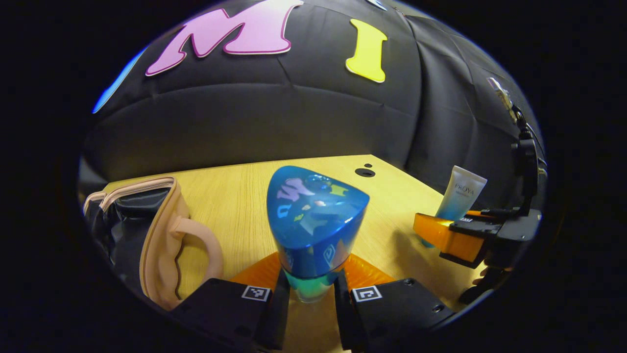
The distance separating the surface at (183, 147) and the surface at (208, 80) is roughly 20.6 cm.
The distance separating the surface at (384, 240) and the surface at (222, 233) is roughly 23.6 cm.
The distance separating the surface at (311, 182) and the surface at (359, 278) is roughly 7.8 cm.
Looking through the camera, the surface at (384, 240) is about 20.0 cm away.
